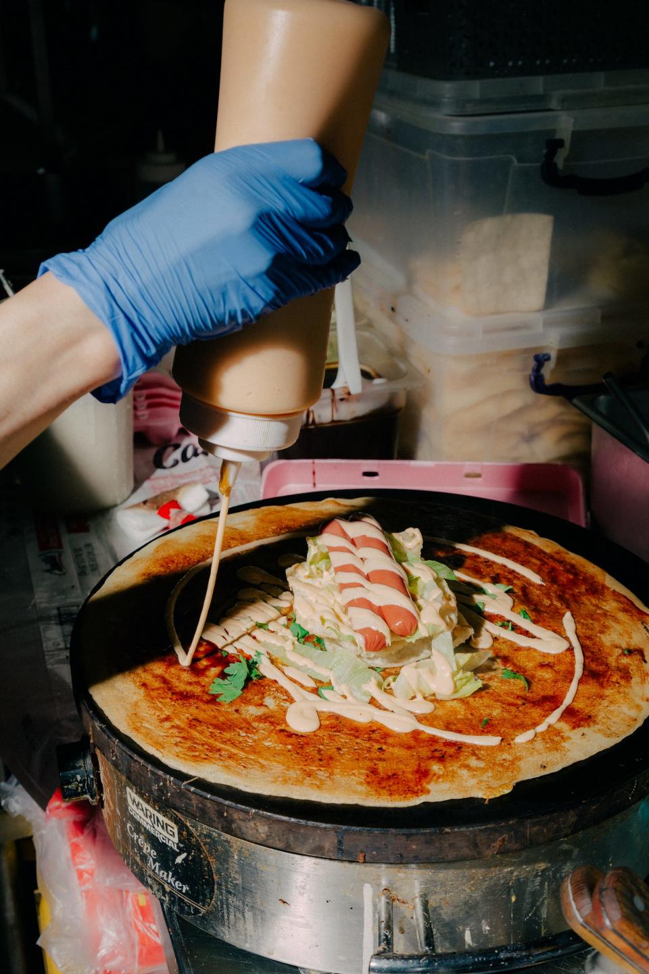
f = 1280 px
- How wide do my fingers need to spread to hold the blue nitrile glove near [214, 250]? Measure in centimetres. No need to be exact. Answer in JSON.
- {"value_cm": 9}
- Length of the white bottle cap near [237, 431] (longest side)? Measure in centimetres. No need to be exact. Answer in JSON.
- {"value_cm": 7}
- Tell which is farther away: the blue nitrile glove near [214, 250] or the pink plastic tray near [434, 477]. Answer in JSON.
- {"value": "pink plastic tray"}
